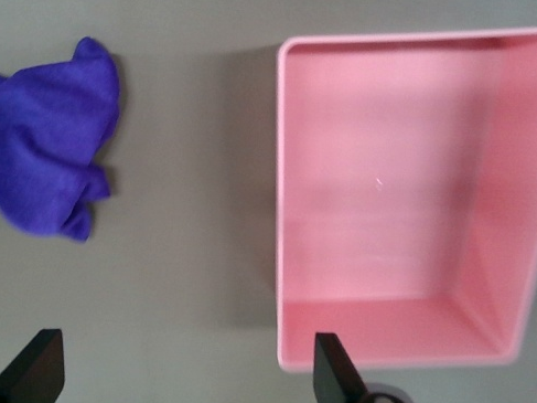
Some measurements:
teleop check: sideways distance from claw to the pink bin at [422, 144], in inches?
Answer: Should be 8.8 inches right.
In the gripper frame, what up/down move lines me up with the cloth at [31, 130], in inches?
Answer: Shift 3.3 inches up.
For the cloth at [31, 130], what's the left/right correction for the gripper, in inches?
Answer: It comes to 6.9 inches left.
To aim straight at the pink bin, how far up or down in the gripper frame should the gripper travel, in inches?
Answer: Estimate: 2.7 inches up.
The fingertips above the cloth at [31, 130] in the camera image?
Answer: No.
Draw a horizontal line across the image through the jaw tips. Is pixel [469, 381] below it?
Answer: Yes.
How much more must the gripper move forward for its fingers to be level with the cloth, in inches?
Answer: The cloth is 10.8 inches ahead.
